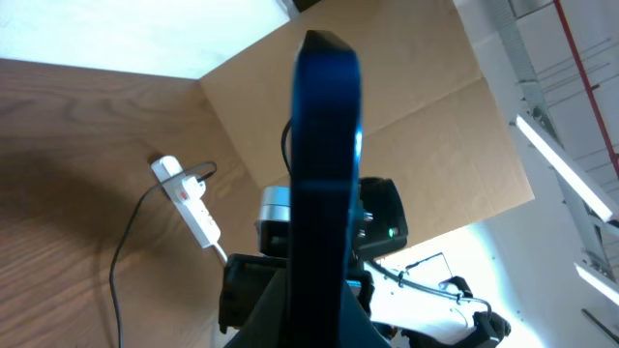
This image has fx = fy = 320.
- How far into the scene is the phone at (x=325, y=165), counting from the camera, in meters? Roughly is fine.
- 0.05 m
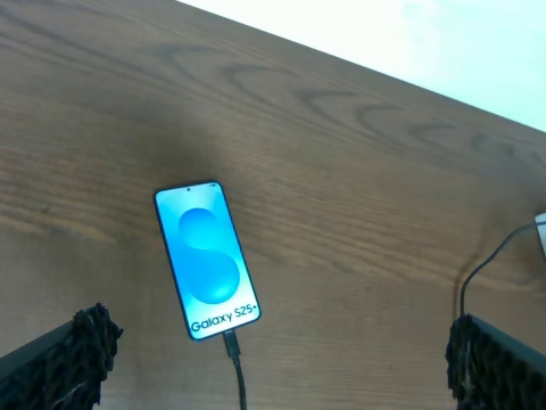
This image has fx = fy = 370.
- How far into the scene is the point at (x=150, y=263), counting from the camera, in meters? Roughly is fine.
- 0.36 m
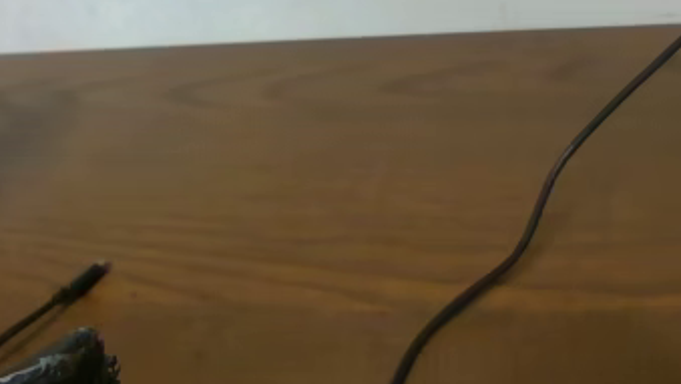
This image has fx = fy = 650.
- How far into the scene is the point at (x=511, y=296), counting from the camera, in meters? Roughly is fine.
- 0.32 m
